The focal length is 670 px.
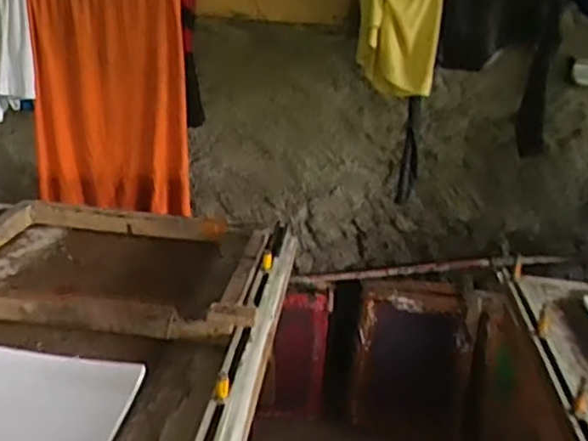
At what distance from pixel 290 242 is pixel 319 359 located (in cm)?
92.3

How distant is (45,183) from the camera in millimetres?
2013

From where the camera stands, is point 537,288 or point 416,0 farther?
point 416,0

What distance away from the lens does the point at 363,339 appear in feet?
6.932

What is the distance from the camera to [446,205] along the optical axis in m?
2.183

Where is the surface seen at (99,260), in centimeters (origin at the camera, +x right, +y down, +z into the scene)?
(-34.6, 7.1, 118.8)

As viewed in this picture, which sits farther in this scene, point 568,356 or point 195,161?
point 195,161

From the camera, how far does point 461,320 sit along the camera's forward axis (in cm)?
205.6

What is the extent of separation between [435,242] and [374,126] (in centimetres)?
43.9

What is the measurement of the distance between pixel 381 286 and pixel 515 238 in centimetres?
45.8

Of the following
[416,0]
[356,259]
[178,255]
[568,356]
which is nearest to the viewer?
[568,356]

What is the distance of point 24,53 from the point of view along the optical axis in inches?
75.01

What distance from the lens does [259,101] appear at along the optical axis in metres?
2.117

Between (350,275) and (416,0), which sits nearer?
(416,0)

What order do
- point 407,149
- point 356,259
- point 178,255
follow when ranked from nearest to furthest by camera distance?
point 178,255 < point 407,149 < point 356,259

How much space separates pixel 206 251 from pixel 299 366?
3.315ft

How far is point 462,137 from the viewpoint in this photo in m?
2.092

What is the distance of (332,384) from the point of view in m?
2.155

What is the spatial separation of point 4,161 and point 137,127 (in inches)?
21.76

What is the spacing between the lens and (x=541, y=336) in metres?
1.089

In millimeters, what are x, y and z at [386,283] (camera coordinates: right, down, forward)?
(301, 206, 2219)

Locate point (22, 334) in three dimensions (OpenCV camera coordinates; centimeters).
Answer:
(-39.6, 16.6, 96.8)

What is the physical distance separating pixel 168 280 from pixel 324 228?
3.584 ft
